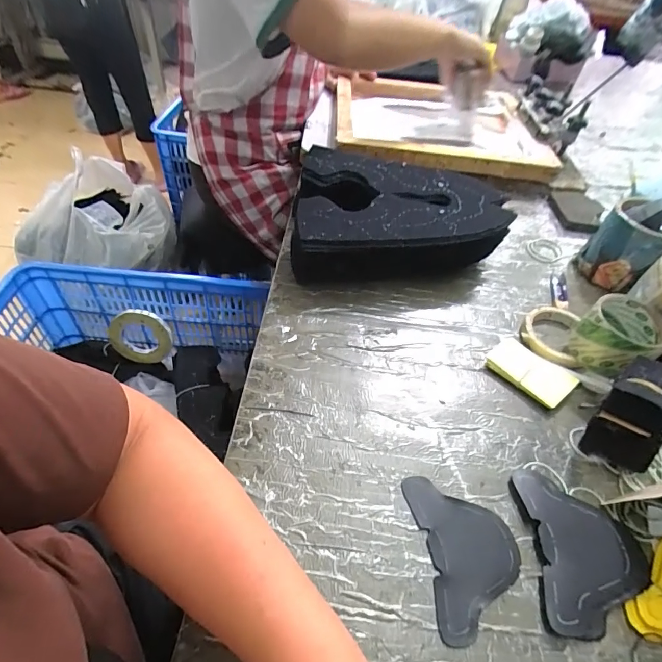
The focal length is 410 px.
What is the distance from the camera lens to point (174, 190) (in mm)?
1410

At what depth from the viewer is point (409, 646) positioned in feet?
1.01

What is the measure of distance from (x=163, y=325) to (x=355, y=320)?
54.6 centimetres

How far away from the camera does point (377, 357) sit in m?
0.50

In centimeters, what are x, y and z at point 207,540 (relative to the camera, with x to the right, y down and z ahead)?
(-7.7, 13.1, 24.5)

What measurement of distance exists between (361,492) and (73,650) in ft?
0.83

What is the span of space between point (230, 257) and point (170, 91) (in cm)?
181.0

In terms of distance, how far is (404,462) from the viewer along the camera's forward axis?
1.349 feet

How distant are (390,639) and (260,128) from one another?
0.84 meters

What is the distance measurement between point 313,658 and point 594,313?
0.46 meters

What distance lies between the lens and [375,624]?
31.6 cm

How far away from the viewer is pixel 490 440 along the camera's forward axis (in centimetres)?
44.0

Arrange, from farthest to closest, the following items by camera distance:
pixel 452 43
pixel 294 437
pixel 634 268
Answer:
pixel 452 43 → pixel 634 268 → pixel 294 437

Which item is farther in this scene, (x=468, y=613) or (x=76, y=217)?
(x=76, y=217)

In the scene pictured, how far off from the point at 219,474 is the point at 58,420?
106 mm

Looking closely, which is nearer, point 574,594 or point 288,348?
point 574,594

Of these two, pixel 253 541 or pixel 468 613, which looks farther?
pixel 468 613

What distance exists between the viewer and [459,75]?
0.79 metres

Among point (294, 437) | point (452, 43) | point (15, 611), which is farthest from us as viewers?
point (452, 43)

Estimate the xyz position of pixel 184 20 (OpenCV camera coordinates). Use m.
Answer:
(-0.273, -0.569, 0.771)

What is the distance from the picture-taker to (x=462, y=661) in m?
0.31

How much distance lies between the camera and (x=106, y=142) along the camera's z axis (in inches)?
85.37

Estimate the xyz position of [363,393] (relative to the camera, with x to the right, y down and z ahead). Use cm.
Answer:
(3.6, 7.3, 46.4)
